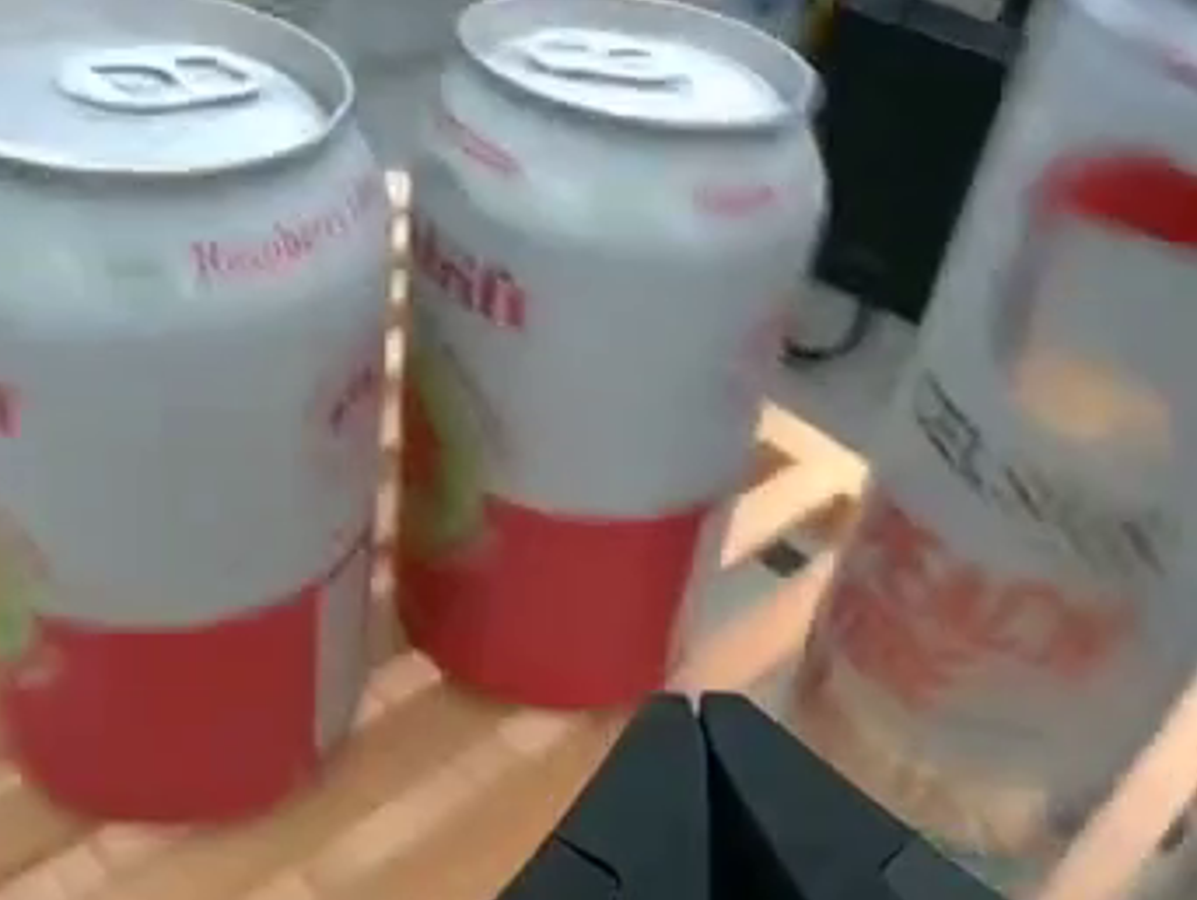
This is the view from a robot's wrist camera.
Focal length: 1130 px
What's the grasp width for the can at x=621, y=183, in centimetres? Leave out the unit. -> 5.9
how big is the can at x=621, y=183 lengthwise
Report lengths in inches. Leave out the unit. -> 5.1
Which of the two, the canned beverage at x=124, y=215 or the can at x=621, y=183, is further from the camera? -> can
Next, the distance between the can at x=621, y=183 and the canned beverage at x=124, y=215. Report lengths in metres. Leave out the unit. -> 0.066
